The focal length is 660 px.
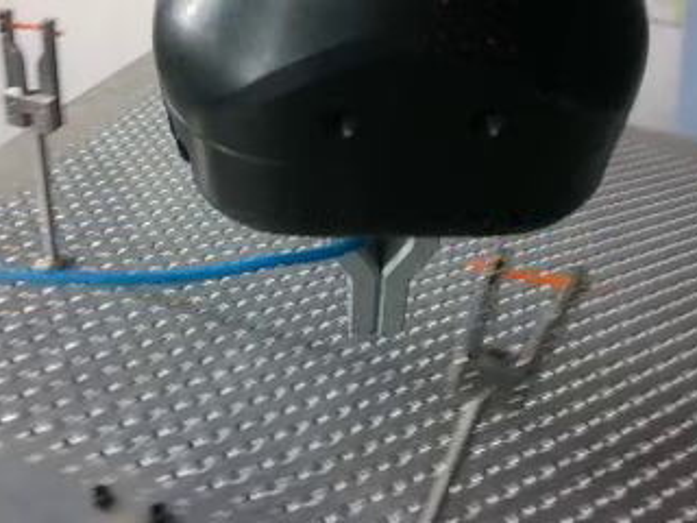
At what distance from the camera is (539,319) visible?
488 millimetres

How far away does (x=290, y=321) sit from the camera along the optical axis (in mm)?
445

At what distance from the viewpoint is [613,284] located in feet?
1.774

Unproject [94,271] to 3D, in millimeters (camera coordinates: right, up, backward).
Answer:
(-174, -7, -448)

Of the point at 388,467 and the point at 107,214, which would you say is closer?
the point at 388,467

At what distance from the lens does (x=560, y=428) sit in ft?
1.329

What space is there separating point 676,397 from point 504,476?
15.3 centimetres

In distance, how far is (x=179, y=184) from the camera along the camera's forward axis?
56.6cm

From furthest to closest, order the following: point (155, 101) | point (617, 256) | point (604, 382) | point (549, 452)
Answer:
point (155, 101) > point (617, 256) > point (604, 382) > point (549, 452)

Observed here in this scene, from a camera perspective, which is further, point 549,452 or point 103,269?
point 103,269

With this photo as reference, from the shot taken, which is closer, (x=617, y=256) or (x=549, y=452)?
(x=549, y=452)

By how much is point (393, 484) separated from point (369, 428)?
3.8 centimetres

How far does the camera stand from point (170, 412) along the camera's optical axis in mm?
366

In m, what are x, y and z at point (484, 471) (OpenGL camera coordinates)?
(0.077, -0.119, -0.374)

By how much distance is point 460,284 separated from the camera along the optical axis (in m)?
0.511

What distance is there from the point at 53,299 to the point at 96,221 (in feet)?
0.316

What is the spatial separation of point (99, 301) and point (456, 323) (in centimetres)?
24.5

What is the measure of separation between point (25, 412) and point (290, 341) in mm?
161

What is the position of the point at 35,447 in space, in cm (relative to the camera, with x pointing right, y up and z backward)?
(-16.1, -9.6, -33.4)

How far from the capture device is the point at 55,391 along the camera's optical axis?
0.365 meters

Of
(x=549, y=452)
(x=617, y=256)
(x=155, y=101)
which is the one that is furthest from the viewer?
(x=155, y=101)

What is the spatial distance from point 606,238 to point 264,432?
1.238ft

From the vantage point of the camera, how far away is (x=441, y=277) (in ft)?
1.684
